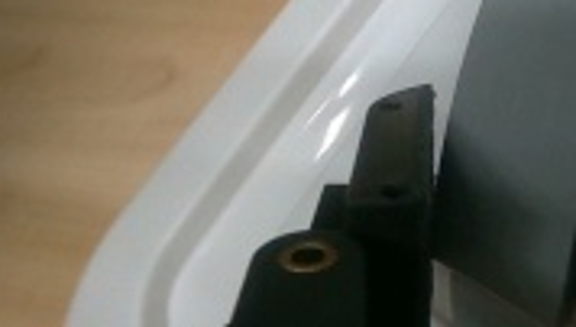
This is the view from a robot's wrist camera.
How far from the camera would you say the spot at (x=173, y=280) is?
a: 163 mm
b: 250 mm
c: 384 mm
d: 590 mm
a

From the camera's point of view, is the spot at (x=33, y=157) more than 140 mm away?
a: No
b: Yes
b

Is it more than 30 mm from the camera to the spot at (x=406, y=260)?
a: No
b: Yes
b

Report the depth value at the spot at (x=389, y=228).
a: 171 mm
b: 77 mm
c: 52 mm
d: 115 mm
b

